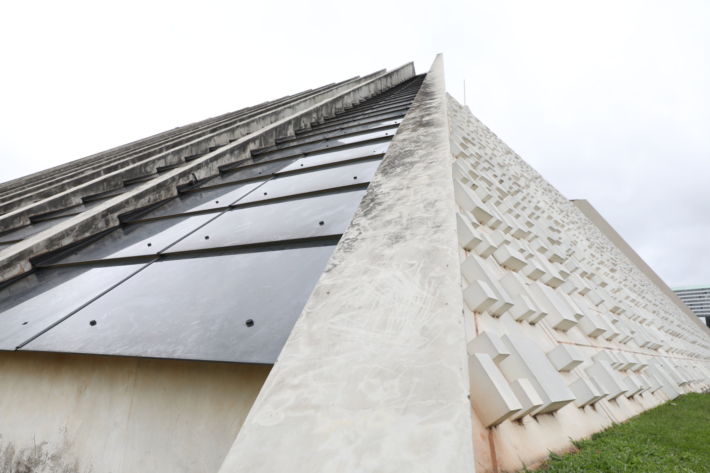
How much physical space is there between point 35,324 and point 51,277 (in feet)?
3.57

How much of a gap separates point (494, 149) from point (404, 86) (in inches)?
185

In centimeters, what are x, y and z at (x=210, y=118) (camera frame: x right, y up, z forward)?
(-700, 571, 1789)

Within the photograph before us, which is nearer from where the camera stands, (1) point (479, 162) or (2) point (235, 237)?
(2) point (235, 237)

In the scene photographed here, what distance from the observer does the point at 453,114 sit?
26.3 feet

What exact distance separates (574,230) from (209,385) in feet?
28.6

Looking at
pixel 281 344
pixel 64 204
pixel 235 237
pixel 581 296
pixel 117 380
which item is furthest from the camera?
pixel 64 204

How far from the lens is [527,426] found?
1.41 m

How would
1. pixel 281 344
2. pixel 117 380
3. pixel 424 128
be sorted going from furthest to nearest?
pixel 424 128 > pixel 117 380 > pixel 281 344

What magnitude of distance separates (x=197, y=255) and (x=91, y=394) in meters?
1.08

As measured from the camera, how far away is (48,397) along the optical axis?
81.4 inches

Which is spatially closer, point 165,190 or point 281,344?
point 281,344

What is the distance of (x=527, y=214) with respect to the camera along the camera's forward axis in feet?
17.6

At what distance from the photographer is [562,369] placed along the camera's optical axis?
1.95m

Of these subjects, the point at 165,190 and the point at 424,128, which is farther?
the point at 165,190

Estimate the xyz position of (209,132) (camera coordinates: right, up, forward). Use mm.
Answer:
(-3577, 2573, 9094)

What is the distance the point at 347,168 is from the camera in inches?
148

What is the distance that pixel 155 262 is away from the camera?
2889mm

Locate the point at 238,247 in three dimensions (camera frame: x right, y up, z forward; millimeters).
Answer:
(-851, -78, 2699)

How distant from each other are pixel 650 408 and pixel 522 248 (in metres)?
1.85

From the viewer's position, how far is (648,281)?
14.5 metres

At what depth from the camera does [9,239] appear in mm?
4574

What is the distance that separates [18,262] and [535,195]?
855cm
